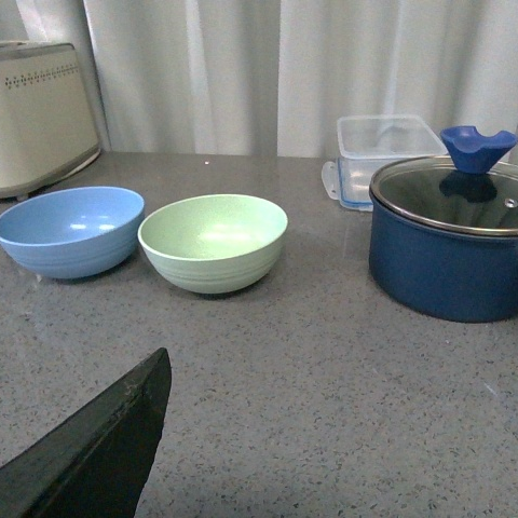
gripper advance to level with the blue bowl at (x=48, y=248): 0.236 metres.
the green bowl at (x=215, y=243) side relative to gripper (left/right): Left.
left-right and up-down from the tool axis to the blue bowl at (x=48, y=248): Left by 0.221 metres / down by 0.096 metres.
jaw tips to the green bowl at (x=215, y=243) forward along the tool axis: 0.315 metres.
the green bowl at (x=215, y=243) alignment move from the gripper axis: Left by 0.099 metres / down by 0.132 metres.
